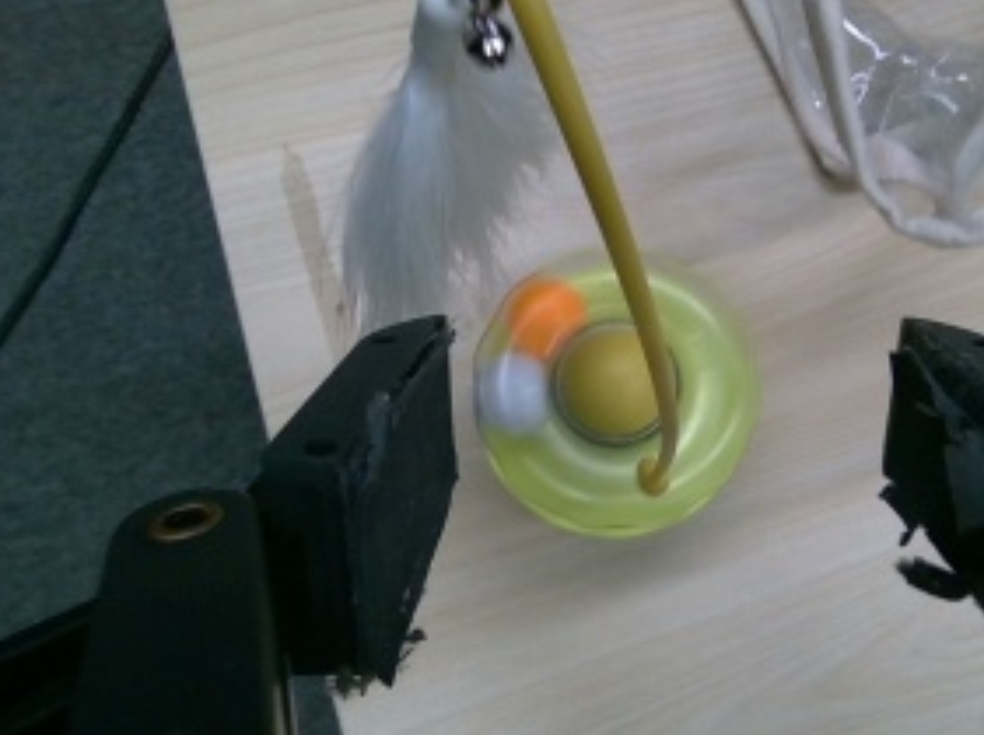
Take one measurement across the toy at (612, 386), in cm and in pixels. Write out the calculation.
Physical span ≈ 8.5 cm
Opposite edges: (553, 268), (679, 519)
Span in the image = √((679 - 553)² + (519 - 268)²) = 281 px
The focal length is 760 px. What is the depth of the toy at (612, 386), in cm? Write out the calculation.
Distance = focal length · physical span / span in the image = 760 · 8.5 / 281 = 23.0 cm
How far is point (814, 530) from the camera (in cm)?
27.6
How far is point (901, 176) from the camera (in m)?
0.299
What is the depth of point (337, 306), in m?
0.276
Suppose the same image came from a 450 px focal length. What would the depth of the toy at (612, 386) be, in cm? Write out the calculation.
Distance = focal length · physical span / span in the image = 450 · 8.5 / 281 = 13.6 cm
